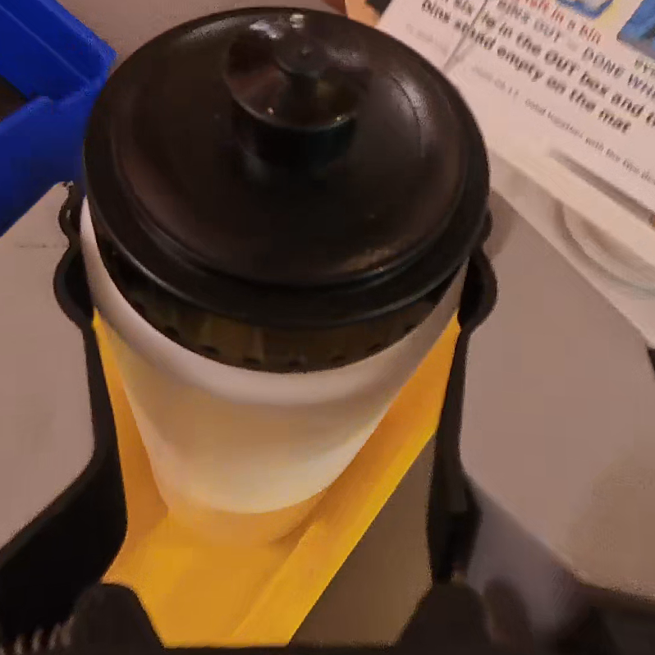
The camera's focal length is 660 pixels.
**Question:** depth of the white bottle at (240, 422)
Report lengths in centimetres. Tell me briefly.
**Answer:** Looks like 11.8 cm.

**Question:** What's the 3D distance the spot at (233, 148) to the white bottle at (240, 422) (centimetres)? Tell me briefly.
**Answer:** 4.8 cm or so.

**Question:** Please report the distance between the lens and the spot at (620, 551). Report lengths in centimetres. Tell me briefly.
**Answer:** Estimated at 7.0 cm.

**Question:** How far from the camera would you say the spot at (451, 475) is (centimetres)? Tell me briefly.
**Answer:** Somewhere near 7.6 cm.

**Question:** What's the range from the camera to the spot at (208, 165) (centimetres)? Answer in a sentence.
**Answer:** Its depth is about 9.4 cm.

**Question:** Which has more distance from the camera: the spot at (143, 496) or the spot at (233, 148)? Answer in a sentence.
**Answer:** The spot at (143, 496) is the farther one.

